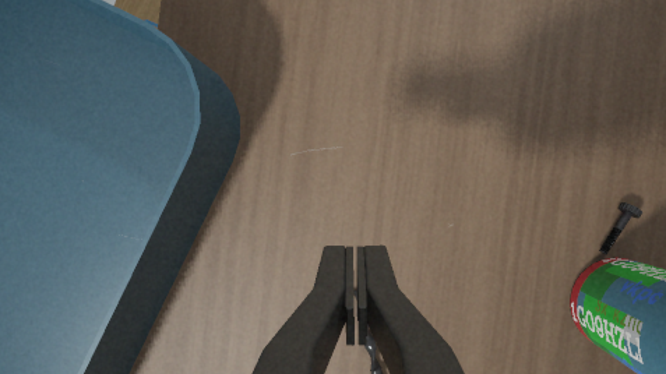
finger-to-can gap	0.136 m.
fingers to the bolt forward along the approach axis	0.095 m.
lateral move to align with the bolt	Right 0.153 m.
